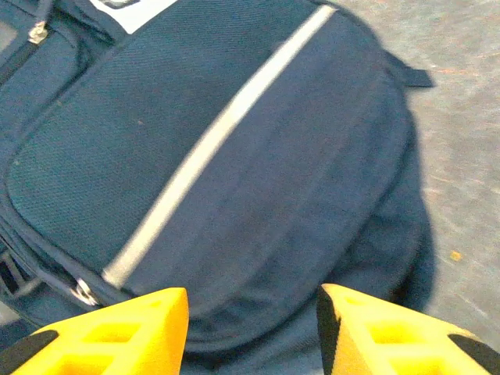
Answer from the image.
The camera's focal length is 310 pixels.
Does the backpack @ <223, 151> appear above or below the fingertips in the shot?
In the shot, the backpack @ <223, 151> is above the fingertips.
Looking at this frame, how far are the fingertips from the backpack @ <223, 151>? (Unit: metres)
The gap is 0.095 m.
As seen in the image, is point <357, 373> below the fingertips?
Yes.
